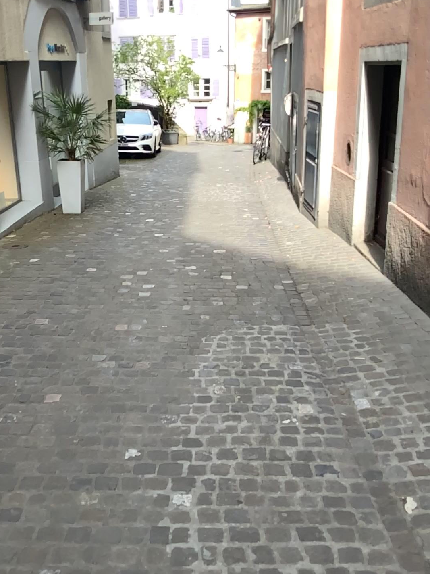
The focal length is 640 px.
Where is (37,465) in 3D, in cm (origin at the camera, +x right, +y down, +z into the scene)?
(-74, 75, 269)

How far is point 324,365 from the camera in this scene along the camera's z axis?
3701mm

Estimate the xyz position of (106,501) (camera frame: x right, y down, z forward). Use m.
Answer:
(-0.42, 0.82, 2.49)

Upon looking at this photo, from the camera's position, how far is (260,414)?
10.4 ft

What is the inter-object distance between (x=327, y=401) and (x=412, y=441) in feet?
1.64

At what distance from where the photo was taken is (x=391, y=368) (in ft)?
11.8

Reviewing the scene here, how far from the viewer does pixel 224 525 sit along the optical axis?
237cm

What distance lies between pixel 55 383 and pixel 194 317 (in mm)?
1299

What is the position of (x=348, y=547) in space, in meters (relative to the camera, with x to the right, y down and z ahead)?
(0.46, 0.89, 2.27)

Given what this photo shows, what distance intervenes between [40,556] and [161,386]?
1338 mm

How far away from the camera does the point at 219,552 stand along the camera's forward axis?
7.34ft

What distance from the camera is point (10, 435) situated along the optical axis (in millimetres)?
2919

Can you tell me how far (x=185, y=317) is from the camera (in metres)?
4.48

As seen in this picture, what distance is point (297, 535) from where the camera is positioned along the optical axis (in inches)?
91.7

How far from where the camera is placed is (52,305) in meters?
4.65
